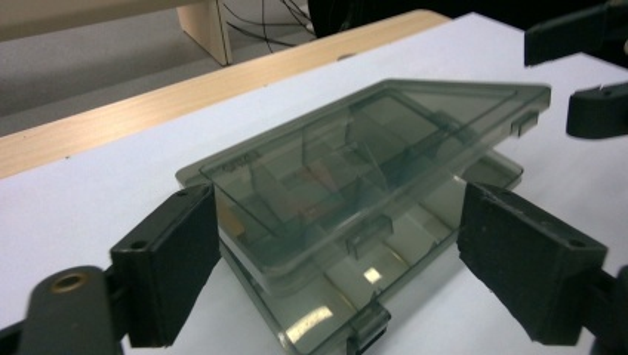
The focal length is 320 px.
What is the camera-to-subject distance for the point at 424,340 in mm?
185

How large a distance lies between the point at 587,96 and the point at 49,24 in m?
1.64

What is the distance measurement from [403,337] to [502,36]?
0.49 meters

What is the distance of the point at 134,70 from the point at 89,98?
0.29 meters

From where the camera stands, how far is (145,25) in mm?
2054

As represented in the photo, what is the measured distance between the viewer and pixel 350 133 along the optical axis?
25.5cm

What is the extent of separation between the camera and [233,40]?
188.3 cm

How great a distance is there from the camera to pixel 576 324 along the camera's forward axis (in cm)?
6.4

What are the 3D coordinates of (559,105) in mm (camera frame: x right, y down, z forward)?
(282, -82, 363)

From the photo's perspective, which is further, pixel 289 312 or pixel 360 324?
pixel 289 312

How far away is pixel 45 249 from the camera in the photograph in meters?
0.22

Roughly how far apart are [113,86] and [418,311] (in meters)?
1.80

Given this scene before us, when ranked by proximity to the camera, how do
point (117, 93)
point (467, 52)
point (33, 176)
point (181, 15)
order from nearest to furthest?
point (33, 176) → point (467, 52) → point (117, 93) → point (181, 15)

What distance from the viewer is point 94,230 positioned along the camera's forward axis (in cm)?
22.8

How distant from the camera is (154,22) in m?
2.08

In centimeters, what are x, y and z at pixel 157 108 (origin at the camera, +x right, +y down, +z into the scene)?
(-17.6, -7.8, 36.4)

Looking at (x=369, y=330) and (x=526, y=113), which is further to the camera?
(x=526, y=113)
